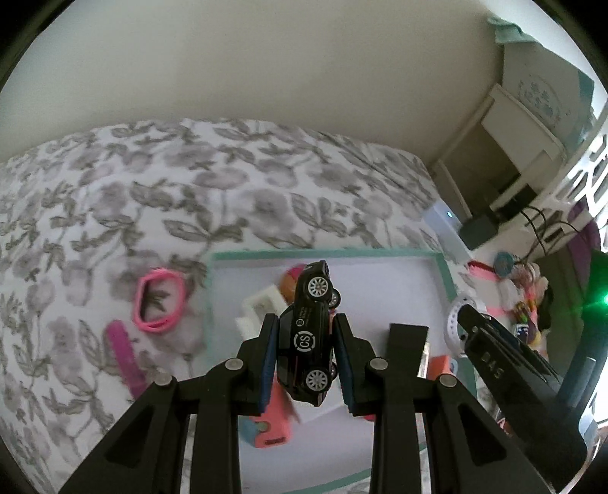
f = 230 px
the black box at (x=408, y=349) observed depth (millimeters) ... 205
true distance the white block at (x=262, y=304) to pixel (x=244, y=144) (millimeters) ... 252
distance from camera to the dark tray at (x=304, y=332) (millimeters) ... Not in frame
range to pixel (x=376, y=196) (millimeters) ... 338
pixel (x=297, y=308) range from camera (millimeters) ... 110
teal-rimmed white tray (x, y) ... (x=399, y=254)
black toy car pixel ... (x=309, y=334)
